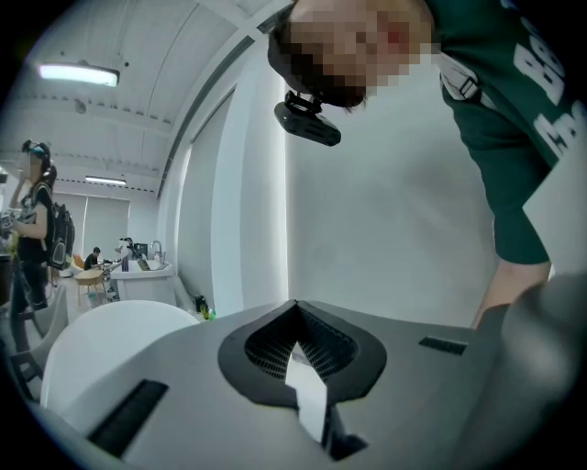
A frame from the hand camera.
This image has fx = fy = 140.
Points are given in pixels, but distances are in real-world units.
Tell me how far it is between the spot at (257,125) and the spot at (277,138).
0.093 m
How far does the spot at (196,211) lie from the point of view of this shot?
1.020 m
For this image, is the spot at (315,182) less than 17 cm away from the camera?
no
